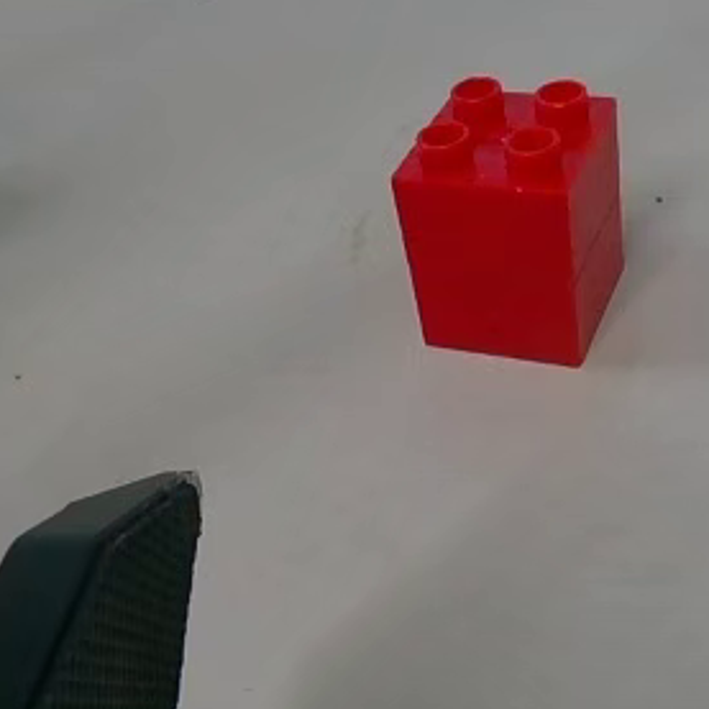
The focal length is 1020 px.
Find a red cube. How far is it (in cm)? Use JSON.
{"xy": [510, 183], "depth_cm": 15.6}
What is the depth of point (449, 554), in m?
0.146
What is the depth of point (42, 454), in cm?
17.9
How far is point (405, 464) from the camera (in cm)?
16.0
